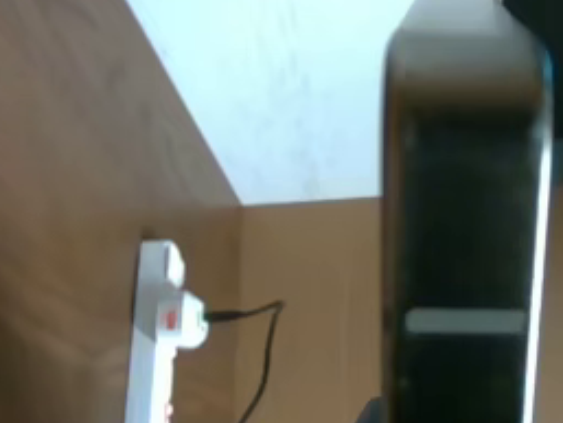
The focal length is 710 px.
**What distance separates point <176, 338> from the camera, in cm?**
70.6 centimeters

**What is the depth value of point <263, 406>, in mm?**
1129 millimeters

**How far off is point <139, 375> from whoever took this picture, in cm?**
70.5 centimeters

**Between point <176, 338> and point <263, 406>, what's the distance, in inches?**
18.3 inches

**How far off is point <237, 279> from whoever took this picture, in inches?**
46.1 inches

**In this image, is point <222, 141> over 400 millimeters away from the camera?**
Yes

